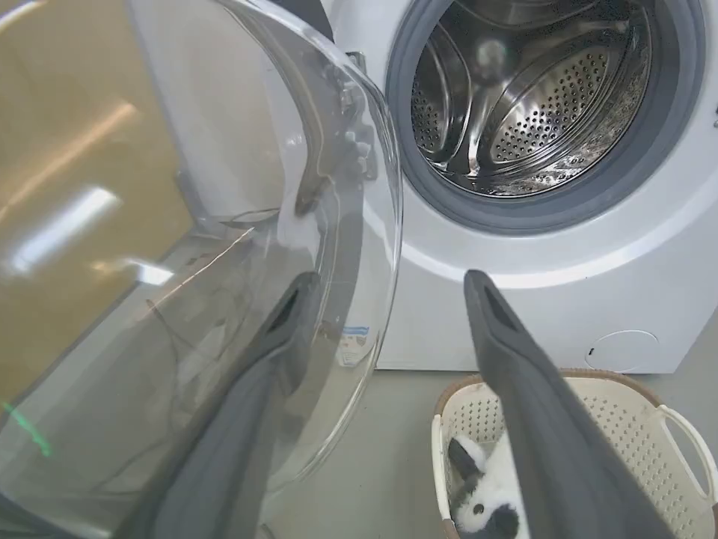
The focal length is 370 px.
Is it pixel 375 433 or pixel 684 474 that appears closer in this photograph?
pixel 684 474

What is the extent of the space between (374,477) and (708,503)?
42.4 centimetres

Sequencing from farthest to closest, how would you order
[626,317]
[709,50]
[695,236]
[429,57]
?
1. [429,57]
2. [626,317]
3. [695,236]
4. [709,50]

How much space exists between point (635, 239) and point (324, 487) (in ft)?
1.906

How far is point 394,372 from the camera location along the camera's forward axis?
71.9cm

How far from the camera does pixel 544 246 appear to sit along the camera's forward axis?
487mm

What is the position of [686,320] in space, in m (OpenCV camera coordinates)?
(0.503, 0.080, 0.502)

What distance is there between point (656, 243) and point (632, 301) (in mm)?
102

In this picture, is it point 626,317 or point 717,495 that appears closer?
point 717,495

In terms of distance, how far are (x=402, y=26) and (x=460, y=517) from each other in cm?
55.4

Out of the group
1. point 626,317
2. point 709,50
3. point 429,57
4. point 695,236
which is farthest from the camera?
point 429,57

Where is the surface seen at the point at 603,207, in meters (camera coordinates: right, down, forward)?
(0.315, -0.079, 0.437)

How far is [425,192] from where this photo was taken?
468mm

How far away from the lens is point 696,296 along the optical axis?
1.548ft

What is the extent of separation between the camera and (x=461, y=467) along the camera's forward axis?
52.0 centimetres

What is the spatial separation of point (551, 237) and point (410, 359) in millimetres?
324

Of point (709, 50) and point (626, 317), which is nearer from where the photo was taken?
point (709, 50)

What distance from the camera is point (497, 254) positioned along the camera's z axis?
509 millimetres

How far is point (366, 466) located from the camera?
59.0 cm

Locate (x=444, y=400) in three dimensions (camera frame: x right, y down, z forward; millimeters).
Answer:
(114, 175, 484)

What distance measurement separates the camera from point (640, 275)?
46.9 cm

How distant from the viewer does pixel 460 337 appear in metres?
0.603

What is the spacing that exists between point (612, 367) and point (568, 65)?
1.879 ft
